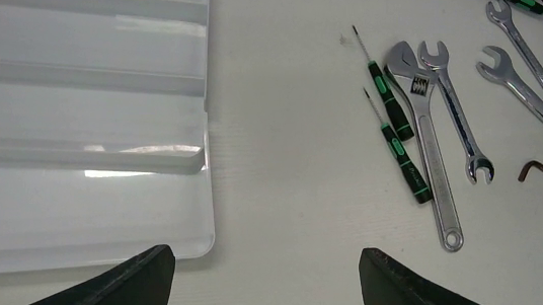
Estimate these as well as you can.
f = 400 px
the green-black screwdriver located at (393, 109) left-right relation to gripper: Right.
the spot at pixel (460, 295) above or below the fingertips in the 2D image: Below.
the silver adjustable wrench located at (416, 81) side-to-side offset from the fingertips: 0.160 m to the right.
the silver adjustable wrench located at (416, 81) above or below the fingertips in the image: Above.
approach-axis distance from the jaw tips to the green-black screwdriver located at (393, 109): 0.284 m.
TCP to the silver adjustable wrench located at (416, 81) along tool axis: 0.320 m.
